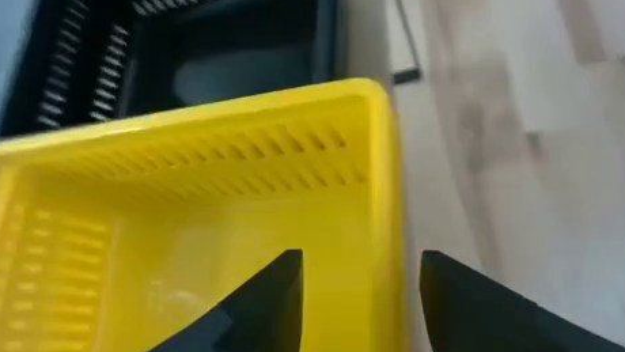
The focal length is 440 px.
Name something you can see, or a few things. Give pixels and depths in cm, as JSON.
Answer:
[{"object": "yellow basket", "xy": [156, 215], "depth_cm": 21.2}]

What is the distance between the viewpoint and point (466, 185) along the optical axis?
12.51 inches

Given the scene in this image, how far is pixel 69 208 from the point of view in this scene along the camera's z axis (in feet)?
0.648

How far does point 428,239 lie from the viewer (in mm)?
315

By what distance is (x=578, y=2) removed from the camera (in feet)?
1.089

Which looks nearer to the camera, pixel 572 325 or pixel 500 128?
pixel 572 325

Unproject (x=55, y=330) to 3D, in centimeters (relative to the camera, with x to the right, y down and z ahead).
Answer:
(-11.0, 6.7, 18.7)

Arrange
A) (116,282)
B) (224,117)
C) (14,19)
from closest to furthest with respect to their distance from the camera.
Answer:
1. (224,117)
2. (116,282)
3. (14,19)

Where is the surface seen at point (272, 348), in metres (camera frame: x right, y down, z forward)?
(-0.006, 0.027, 0.069)

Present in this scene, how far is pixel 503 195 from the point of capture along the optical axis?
1.004 feet

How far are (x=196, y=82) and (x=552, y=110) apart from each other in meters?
0.245

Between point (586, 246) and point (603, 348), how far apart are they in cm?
25.8

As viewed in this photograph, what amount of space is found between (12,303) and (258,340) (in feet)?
0.533

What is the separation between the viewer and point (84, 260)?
201 mm

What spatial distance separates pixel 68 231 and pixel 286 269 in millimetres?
148

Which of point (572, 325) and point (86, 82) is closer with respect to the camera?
point (572, 325)

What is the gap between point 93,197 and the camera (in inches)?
7.94

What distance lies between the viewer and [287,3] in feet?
0.765
